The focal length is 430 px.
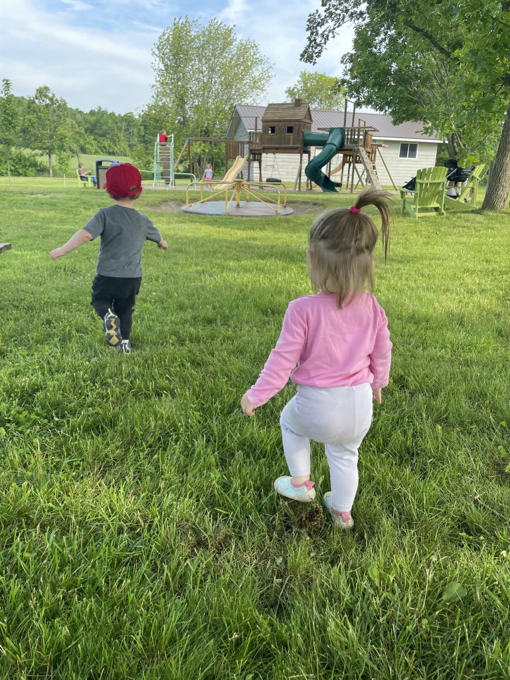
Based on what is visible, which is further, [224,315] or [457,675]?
[224,315]

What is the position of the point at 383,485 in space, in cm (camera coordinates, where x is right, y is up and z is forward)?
(67, -76, 227)

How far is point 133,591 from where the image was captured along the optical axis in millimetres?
1642

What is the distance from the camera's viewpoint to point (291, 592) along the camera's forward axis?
1.71 meters

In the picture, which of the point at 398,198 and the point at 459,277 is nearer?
the point at 459,277

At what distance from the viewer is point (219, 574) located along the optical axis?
5.81ft

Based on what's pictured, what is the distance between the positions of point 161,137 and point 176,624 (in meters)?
35.3

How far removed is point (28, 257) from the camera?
7434 millimetres

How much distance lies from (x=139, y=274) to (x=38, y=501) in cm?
246

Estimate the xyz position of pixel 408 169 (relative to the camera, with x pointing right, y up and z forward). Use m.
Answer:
(14.19, 15.72, 40.03)

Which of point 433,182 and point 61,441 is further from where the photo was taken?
point 433,182

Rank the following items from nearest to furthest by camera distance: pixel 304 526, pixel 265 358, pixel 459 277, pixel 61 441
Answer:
pixel 304 526 < pixel 61 441 < pixel 265 358 < pixel 459 277

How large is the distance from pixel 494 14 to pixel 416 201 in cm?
662

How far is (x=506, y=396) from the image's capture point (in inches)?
123

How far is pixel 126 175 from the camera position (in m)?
3.72

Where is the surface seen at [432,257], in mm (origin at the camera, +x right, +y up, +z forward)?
(3351, 1559, 8180)

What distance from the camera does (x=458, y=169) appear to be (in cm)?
1612

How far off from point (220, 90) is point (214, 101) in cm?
134

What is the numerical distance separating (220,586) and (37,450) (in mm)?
1342

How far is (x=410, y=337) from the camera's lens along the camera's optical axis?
4.31m

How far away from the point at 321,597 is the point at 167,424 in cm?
142

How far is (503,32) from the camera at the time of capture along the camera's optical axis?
19.9ft

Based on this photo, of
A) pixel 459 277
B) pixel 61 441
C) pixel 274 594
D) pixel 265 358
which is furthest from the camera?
pixel 459 277
